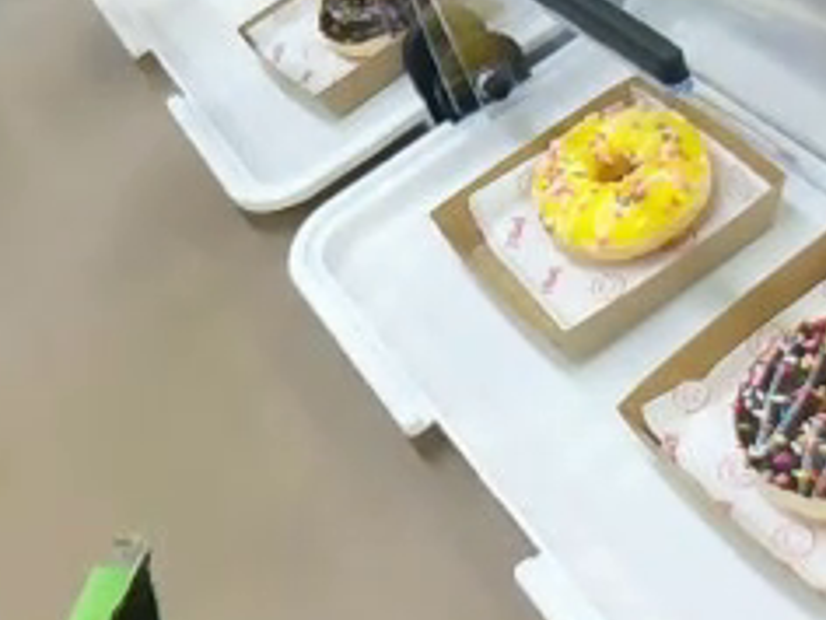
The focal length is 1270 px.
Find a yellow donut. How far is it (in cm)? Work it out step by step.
Pixel: (624, 183)
Edge pixels: (539, 211), (705, 156)
Size in the image = sqrt((705 - 539)^2 + (211 - 156)^2) = 175 px
Physical size ≈ 8.9 cm
Depth = focal length * physical size / size in the image = 1270 * 8.9 / 175 = 64.6 cm
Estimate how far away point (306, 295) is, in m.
0.669
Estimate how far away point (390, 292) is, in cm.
67.5
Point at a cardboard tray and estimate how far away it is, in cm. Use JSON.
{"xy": [453, 215], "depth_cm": 67.2}
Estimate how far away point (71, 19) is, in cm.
108.0
